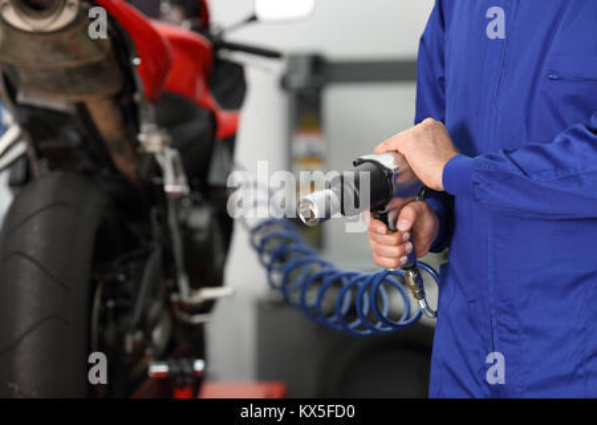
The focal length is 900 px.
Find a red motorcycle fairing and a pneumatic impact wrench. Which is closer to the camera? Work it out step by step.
Red motorcycle fairing: at (195, 75), depth ~ 246.9 cm
Pneumatic impact wrench: at (374, 199), depth ~ 144.2 cm
Compare the depths: 144.2 < 246.9
Closer: pneumatic impact wrench
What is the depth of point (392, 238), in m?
1.53
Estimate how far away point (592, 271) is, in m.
1.44
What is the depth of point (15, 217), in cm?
184.3
